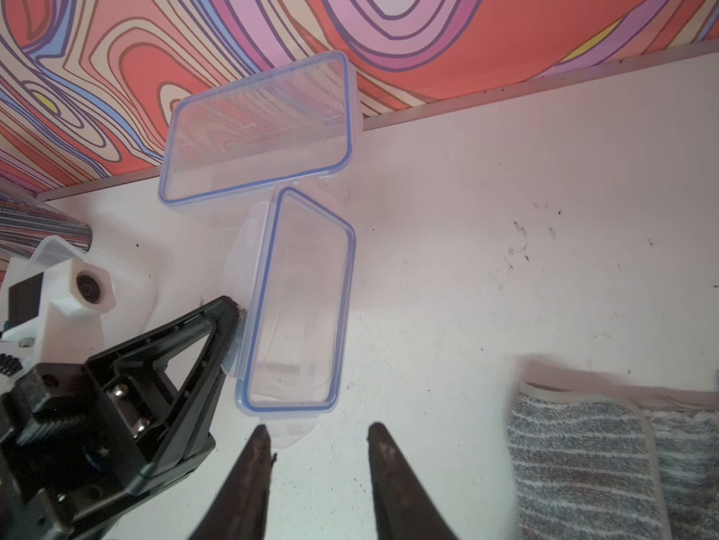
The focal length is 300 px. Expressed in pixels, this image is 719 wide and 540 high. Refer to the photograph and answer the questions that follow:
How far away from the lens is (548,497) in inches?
9.79

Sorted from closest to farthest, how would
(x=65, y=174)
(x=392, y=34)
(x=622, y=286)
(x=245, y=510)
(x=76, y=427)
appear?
1. (x=245, y=510)
2. (x=76, y=427)
3. (x=622, y=286)
4. (x=392, y=34)
5. (x=65, y=174)

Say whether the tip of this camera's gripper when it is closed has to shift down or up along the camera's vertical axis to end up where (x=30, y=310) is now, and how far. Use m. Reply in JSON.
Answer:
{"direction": "up", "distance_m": 0.028}

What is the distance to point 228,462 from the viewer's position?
0.307 m

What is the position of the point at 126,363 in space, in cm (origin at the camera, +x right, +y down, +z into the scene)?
(-12.6, 4.7, 14.7)

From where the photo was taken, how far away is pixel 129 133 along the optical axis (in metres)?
0.426

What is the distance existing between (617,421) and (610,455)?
0.024 meters

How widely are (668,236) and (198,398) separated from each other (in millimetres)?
402

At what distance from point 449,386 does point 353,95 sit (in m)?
0.295

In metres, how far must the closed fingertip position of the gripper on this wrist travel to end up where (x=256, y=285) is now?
0.093

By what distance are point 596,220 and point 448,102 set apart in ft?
0.697

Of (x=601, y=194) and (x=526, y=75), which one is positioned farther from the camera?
(x=526, y=75)

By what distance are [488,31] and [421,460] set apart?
421mm

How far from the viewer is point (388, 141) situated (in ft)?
1.306

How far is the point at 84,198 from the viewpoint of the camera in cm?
47.3

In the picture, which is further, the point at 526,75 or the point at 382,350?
the point at 526,75

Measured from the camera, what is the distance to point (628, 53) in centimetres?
39.5

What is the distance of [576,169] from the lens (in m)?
0.345

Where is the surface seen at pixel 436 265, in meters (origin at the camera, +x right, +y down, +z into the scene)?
(0.079, -0.004, 0.338)

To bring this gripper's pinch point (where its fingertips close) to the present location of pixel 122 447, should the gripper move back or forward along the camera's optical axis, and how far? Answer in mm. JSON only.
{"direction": "forward", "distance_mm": 34}

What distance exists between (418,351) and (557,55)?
36.1 cm

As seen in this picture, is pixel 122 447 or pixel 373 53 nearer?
pixel 122 447

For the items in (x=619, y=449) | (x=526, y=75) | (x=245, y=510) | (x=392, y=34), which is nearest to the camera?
(x=245, y=510)

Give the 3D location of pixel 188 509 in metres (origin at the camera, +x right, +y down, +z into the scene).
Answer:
(-0.182, 0.238, 0.298)

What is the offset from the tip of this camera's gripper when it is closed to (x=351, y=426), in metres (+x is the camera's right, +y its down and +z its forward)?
(0.003, 0.094, 0.208)

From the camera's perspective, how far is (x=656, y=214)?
32.0 centimetres

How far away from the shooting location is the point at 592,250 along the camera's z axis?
0.319 metres
